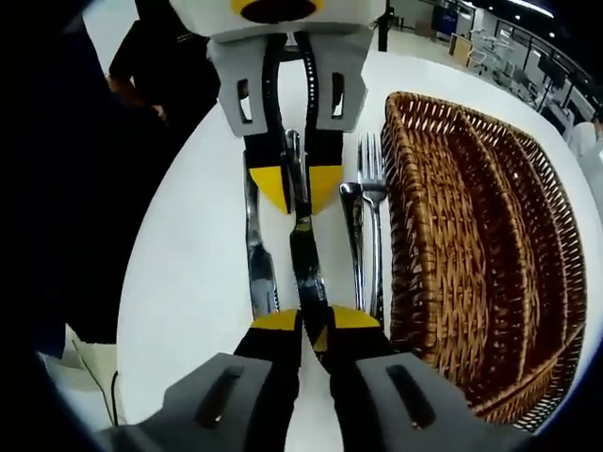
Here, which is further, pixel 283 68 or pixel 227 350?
pixel 283 68

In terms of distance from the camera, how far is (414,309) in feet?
0.270

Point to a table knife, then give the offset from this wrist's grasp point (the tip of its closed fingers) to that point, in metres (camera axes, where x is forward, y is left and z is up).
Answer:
[305,253], offset (0.006, 0.016, 0.032)

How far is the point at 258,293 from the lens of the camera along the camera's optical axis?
129 mm

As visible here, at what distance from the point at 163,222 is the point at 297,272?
15.8cm

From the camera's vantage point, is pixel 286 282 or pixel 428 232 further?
pixel 286 282

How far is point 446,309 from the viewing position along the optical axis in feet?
0.340

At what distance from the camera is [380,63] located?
31.4 centimetres

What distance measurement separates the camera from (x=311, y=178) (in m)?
0.124

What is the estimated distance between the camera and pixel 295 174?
0.164m

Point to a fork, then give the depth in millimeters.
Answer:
(373, 175), 165 millimeters

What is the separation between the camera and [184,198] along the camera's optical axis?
0.180 meters

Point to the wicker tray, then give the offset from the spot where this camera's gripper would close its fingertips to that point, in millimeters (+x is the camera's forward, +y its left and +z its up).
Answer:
[472,236], offset (-3, -119, 41)

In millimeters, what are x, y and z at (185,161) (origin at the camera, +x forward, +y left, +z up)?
(210, 166, 76)

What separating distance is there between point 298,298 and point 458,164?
19.6 centimetres

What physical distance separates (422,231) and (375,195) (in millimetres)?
73

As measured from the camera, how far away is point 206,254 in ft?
0.481

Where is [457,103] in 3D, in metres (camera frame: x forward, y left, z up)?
(0.231, -0.250, 0.203)

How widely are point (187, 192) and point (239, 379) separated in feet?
0.644

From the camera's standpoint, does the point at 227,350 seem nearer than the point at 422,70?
Yes
